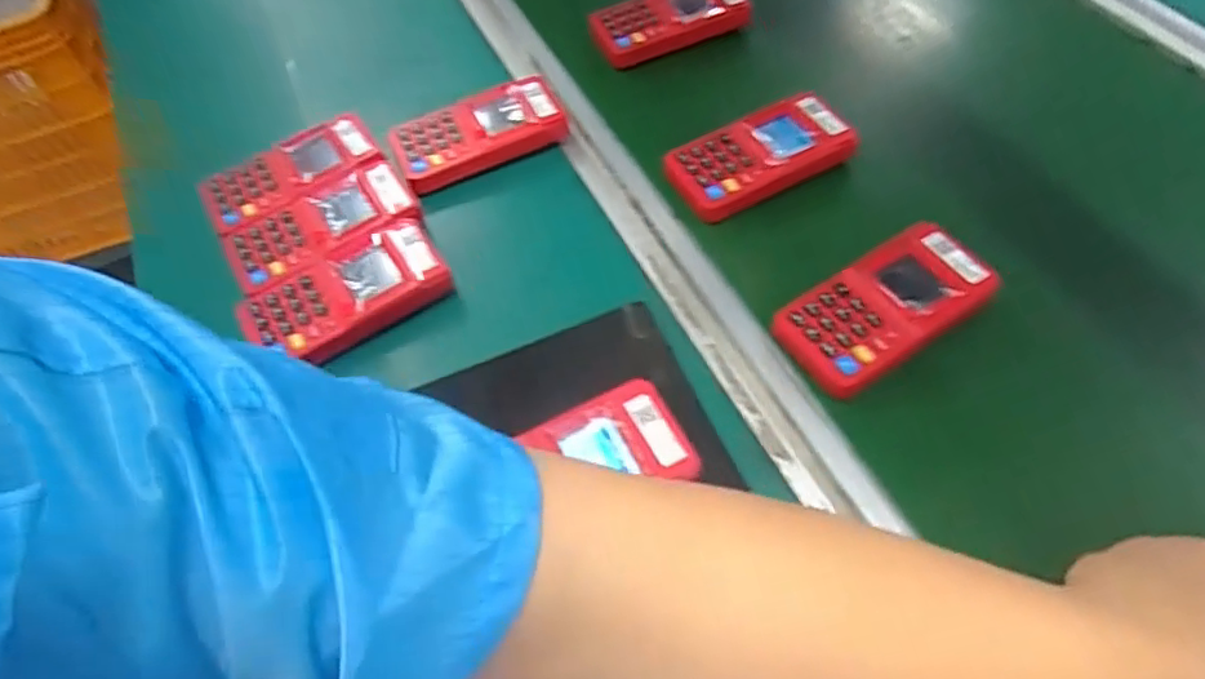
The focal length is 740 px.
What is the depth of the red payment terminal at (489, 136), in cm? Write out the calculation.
Opposite edges: (397, 165), (559, 102)
True size ≈ 12.7 cm
Size in the image = √((559 - 397)² + (165 - 102)²) = 174 px
Distance = focal length · true size / size in the image = 740 · 12.7 / 174 = 54.0 cm
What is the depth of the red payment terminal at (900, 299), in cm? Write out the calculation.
Opposite edges: (798, 364), (970, 249)
True size ≈ 12.1 cm
Size in the image = √((970 - 798)² + (364 - 249)²) = 207 px
Distance = focal length · true size / size in the image = 740 · 12.1 / 207 = 43.3 cm
